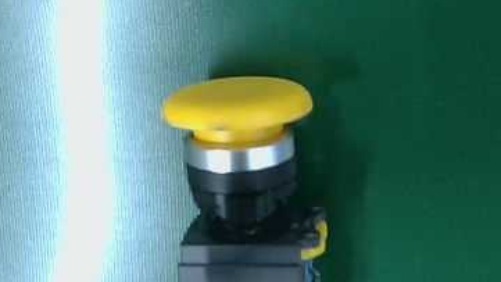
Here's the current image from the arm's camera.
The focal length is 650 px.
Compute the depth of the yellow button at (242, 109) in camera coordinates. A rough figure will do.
Roughly 16 cm from the viewpoint.

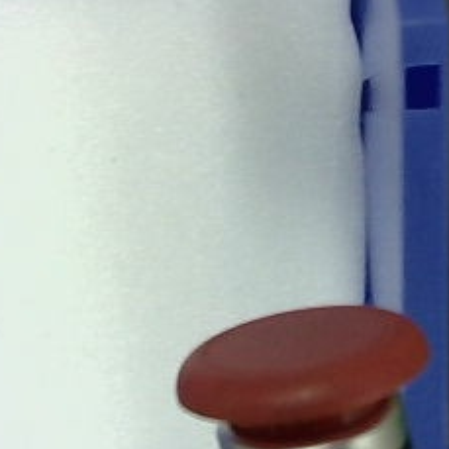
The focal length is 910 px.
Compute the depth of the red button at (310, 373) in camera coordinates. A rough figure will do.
Roughly 14 cm from the viewpoint.

